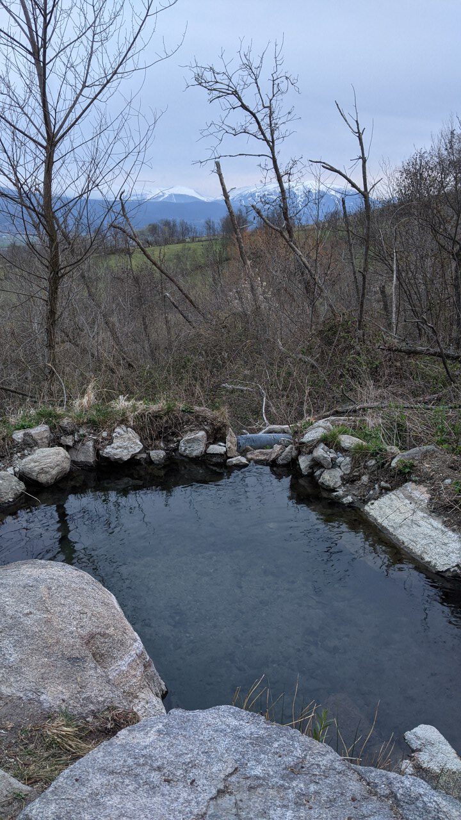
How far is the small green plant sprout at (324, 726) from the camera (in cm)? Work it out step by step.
Opposite edges: (326, 709), (318, 741)
True span ≈ 21.5 cm
Apparent span = sqrt((326 - 318)^2 + (741 - 709)^2) = 33 px
Focal length ≈ 530 px
Depth = focal length * true span / apparent span = 530 * 21.5 / 33 = 345.3 cm
